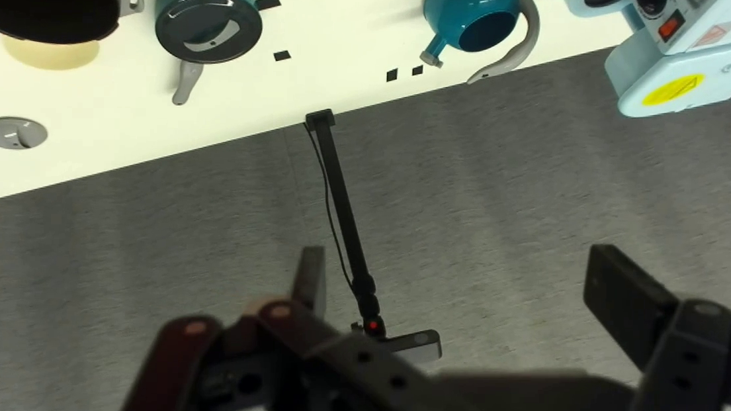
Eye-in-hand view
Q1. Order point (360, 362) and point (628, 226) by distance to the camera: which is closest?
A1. Point (360, 362) is in front.

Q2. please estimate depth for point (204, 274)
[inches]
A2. 46.4 inches or so.

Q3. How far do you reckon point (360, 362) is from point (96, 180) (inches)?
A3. ~54.2 inches

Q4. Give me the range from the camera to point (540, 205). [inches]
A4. Depth: 45.6 inches.

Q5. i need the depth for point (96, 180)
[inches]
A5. Approximately 49.9 inches.

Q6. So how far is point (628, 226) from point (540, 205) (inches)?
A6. About 7.8 inches apart.

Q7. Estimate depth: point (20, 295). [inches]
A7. 46.7 inches or so.

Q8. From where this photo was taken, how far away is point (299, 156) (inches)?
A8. 49.3 inches.

